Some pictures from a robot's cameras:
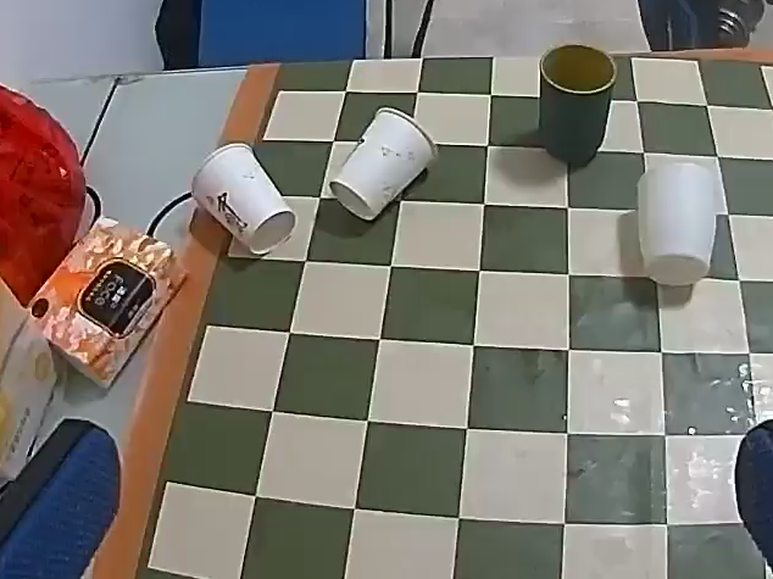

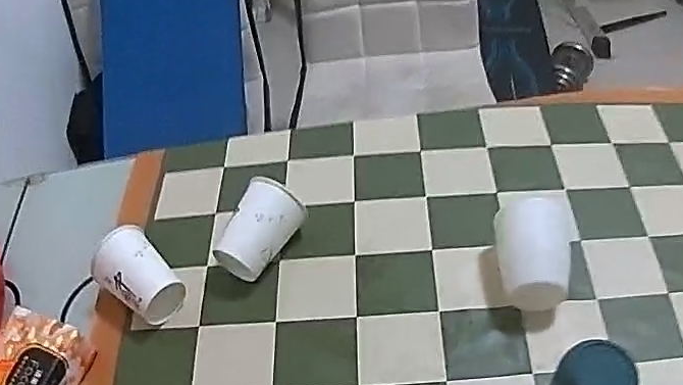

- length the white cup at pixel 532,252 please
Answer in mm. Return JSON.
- {"answer_mm": 110}
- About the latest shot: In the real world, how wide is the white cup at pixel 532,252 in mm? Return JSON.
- {"answer_mm": 70}
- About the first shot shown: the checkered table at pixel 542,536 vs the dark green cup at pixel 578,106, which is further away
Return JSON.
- {"answer": "dark green cup"}
